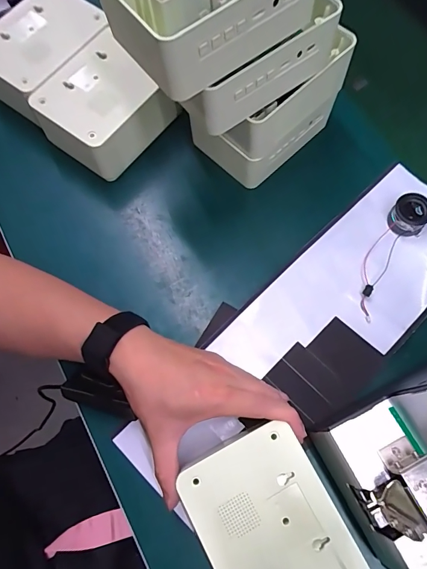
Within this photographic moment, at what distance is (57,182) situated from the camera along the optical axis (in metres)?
0.450

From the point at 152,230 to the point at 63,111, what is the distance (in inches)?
5.79

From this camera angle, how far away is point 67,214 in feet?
1.406

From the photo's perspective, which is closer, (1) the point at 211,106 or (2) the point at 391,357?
(1) the point at 211,106

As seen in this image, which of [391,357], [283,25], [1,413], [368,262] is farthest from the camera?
[1,413]

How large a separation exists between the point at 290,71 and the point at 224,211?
0.155m

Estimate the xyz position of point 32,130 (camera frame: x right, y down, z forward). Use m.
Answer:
(-0.216, -0.181, 0.480)

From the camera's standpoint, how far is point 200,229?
45.3 cm

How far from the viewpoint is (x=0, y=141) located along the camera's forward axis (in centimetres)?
46.9

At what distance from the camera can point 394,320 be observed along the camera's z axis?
14.68 inches

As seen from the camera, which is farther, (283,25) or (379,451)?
(283,25)

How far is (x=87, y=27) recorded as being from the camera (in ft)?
1.490

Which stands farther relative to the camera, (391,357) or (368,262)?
(368,262)

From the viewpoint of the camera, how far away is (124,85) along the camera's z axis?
421mm

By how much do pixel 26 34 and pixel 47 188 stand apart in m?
0.174

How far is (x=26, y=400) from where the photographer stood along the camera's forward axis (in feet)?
3.521

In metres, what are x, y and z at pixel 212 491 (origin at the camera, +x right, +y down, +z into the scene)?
(-0.001, 0.161, 0.273)

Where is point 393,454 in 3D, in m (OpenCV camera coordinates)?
(0.132, 0.125, 0.256)

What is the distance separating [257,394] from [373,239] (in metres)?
0.223

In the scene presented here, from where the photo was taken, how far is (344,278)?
0.391 m

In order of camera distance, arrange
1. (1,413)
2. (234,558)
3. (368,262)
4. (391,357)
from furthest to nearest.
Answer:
(1,413) → (368,262) → (391,357) → (234,558)

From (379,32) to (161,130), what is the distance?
341 mm

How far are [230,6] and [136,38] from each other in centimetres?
6.9
